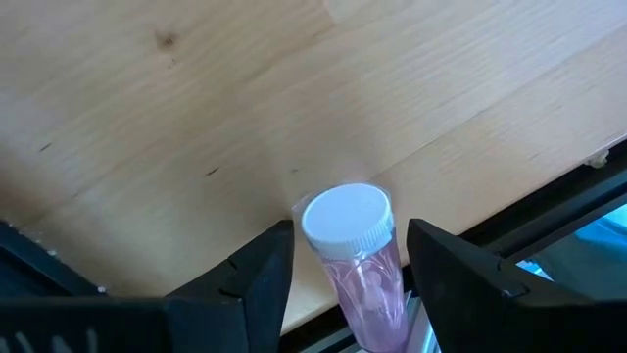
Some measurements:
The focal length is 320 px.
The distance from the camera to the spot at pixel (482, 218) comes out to 125 mm.
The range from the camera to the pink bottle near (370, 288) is 109 mm.
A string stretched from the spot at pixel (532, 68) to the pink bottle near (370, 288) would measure 90 mm.
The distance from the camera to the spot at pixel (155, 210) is 97 mm.
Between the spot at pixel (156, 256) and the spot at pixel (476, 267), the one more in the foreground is the spot at pixel (476, 267).
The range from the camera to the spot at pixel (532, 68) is 101 mm.
